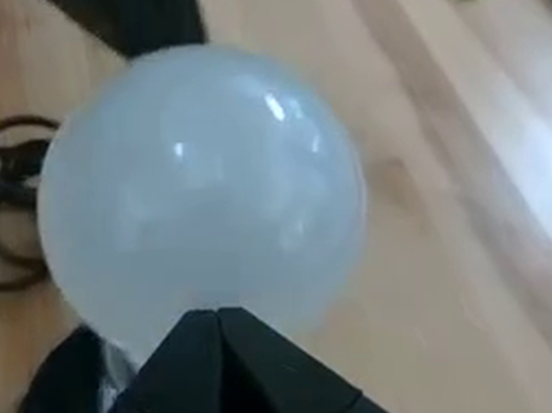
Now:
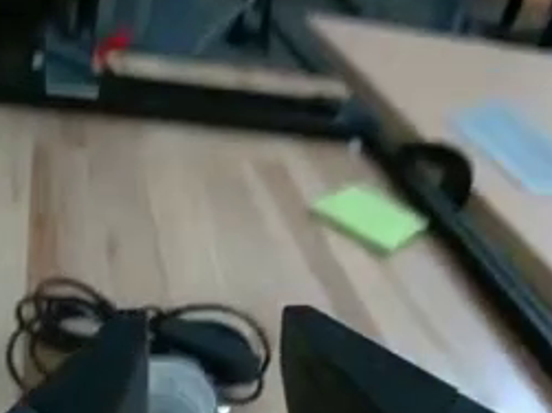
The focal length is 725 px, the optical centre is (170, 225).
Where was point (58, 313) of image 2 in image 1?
[19, 171]
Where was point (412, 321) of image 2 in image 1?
[514, 91]
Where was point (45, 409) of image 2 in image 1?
on the gripper
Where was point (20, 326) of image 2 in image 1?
out of view
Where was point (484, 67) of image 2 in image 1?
out of view
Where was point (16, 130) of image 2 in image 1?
out of view
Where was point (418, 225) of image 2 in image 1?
out of view
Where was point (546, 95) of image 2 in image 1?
out of view
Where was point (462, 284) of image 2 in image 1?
out of view
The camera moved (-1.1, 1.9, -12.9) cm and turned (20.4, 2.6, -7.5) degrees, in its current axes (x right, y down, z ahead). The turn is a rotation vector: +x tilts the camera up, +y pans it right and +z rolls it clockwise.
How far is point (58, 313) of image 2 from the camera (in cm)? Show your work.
Match in image 1: (19, 171)
Lens distortion: small
Corrected for the turn = (19, 171) rotated by (-20.4, -2.6, 7.5) degrees = (-30, 412)
Parallax in y = 412 - 313 = 99 px
Pixels from centre = 412 - 225 = 187 px
Depth = (focal length × move down - pixels from centre × move ahead) / parallax = (725 × 1.9 - 187 × (-12.9)) / 99 = (1377.5 - (-2412.3)) / 99 = 3789.8 / 99 = 38.3 cm
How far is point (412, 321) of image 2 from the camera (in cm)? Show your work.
Match in image 1: (514, 91)
Lens distortion: small
Corrected for the turn = (514, 91) rotated by (-20.4, -2.6, 7.5) degrees = (475, 395)
Parallax in y = 395 - 321 = 74 px
Pixels from centre = 395 - 225 = 170 px
Depth = (focal length × move down - pixels from centre × move ahead) / parallax = (725 × 1.9 - 170 × (-12.9)) / 74 = (1377.5 - (-2193)) / 74 = 3570.5 / 74 = 48.2 cm
